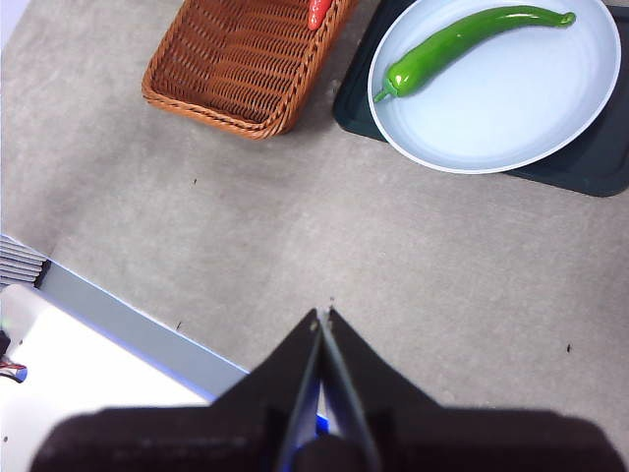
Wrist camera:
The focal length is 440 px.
Q: Say which is nearer to the lens: the pepper at (463, 42) or the basket at (237, 70).
A: The pepper
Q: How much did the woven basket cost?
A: Can't tell from the photo.
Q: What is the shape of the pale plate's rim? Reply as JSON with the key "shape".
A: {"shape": "round"}
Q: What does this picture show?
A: A gripper is above a grayish surface with a brown woven basket holding a red item, and a green pepper on a pale plate set on a dark tray.
